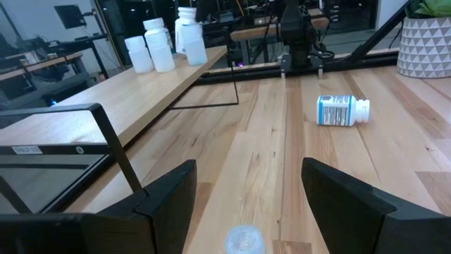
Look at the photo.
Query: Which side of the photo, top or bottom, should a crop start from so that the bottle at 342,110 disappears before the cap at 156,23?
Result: Bottom.
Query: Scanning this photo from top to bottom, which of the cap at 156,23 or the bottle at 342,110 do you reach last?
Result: The bottle.
